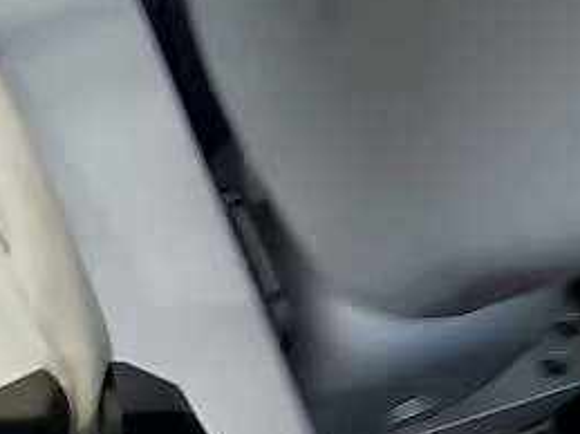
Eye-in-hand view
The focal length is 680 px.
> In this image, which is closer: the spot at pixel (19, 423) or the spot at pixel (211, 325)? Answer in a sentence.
The closer one is the spot at pixel (19, 423).
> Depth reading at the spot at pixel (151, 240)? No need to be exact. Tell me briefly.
Looks like 20 cm.
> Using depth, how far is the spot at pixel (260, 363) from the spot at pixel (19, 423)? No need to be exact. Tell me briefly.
Somewhere around 12 cm.
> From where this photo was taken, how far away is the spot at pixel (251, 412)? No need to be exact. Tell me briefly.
About 18 cm from the camera.
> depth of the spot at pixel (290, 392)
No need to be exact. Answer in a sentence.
The camera is 18 cm from the spot at pixel (290, 392).
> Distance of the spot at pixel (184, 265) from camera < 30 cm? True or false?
True.
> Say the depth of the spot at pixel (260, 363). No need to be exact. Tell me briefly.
Roughly 19 cm.
